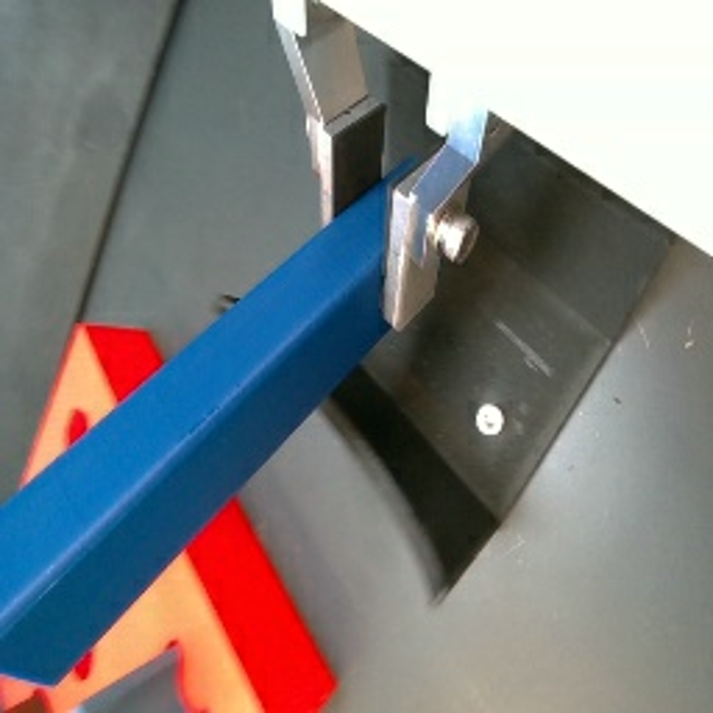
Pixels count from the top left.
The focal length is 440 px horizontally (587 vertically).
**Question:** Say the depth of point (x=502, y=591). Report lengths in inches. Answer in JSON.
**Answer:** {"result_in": 7.5}

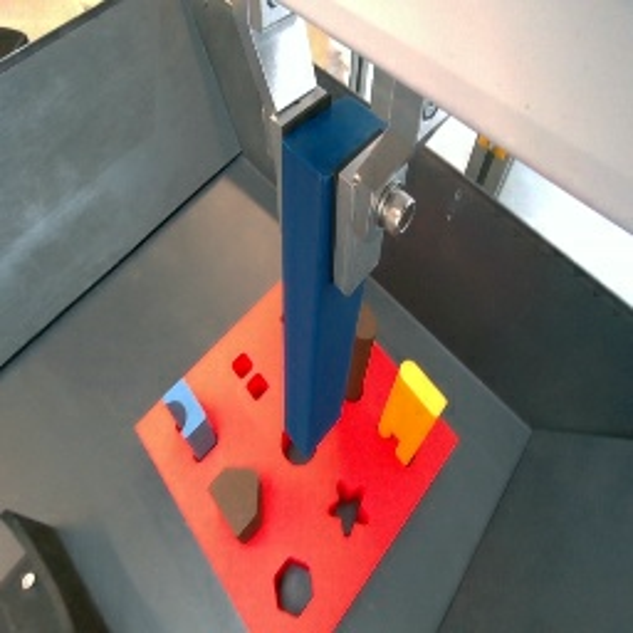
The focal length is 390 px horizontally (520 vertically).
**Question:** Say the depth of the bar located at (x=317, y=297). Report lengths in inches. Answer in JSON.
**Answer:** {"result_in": 5.8}

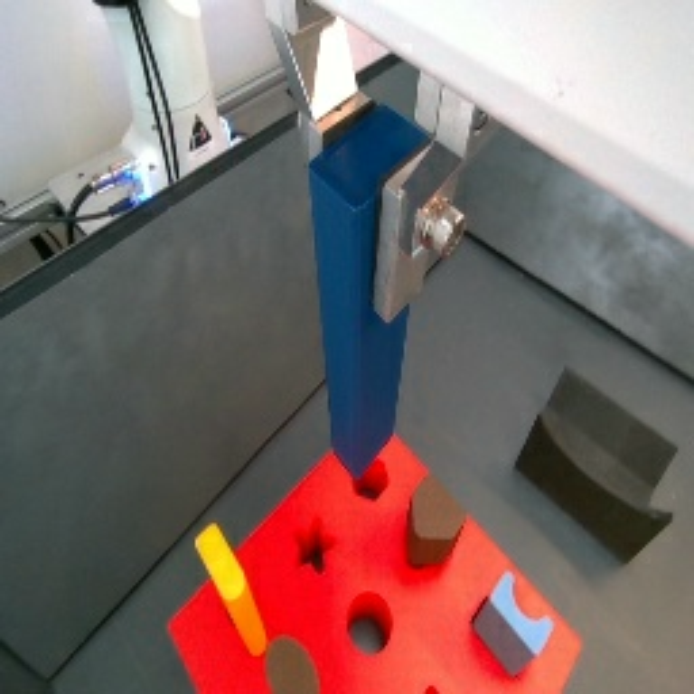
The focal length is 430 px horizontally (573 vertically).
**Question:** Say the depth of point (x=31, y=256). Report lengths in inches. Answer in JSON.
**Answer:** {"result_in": 29.5}

